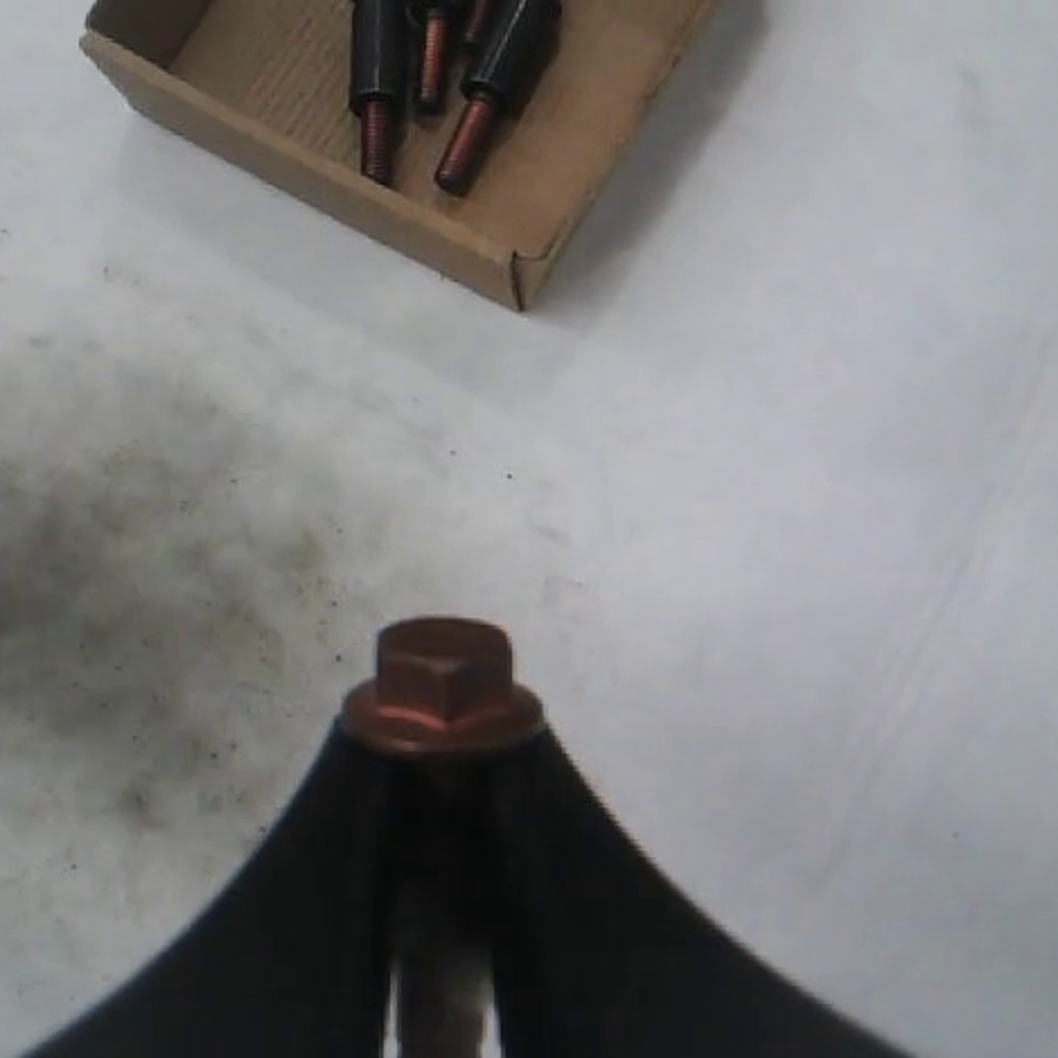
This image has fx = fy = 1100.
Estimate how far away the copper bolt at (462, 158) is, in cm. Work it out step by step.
Actual size: about 3.1 cm
Edge pixels: (447, 192), (489, 100)
Size in the image = sqrt((489 - 447)^2 + (192 - 100)^2) = 101 px
Distance = focal length * actual size / size in the image = 1100 * 3.1 / 101 = 33.8 cm
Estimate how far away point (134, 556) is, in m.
0.33
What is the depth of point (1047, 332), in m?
0.32
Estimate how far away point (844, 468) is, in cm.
31.6
